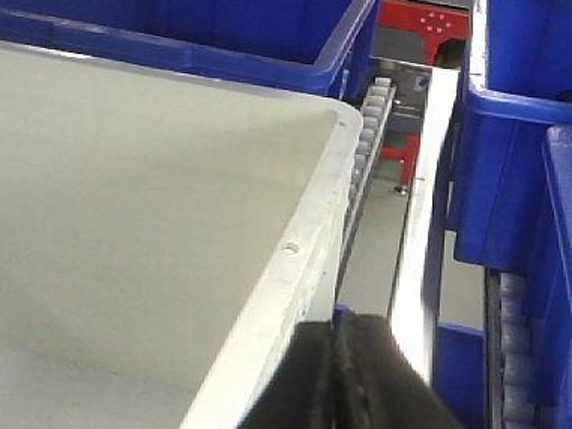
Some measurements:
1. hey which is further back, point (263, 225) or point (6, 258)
Point (6, 258)
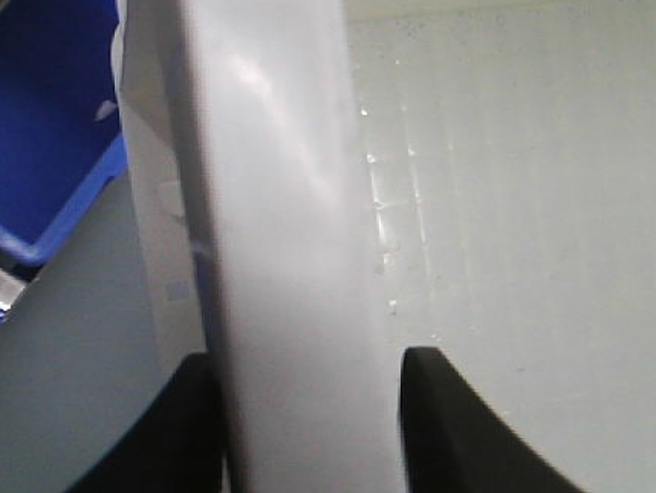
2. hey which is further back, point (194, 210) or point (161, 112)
Point (161, 112)
